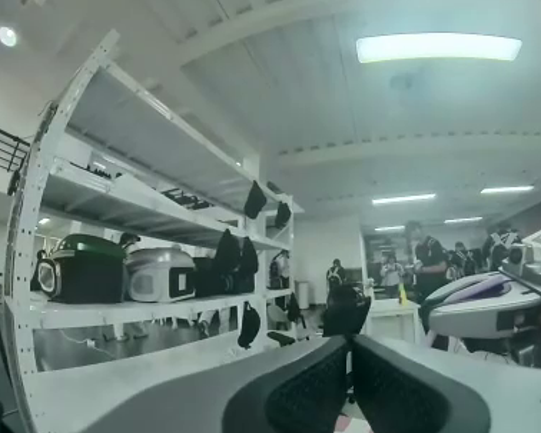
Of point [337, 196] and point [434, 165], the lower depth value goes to point [434, 165].
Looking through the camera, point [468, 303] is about 0.11 metres away.
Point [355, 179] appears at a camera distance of 3.62 metres.
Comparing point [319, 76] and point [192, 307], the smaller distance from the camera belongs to point [192, 307].
